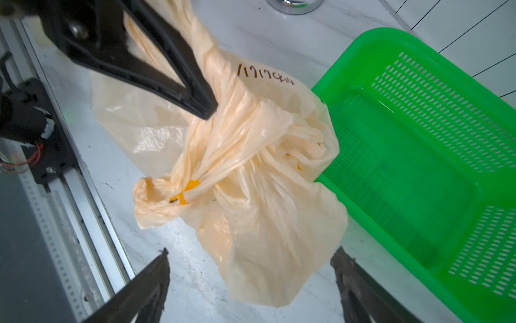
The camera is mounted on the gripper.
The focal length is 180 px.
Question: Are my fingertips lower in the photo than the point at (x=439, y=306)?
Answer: no

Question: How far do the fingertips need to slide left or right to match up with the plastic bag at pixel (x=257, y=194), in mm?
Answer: right 3 mm

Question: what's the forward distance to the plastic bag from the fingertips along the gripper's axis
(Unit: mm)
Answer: 33 mm

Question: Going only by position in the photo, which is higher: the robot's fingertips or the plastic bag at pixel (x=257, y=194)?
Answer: the plastic bag at pixel (x=257, y=194)

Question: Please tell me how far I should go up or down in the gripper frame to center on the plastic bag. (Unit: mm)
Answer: up 18 mm

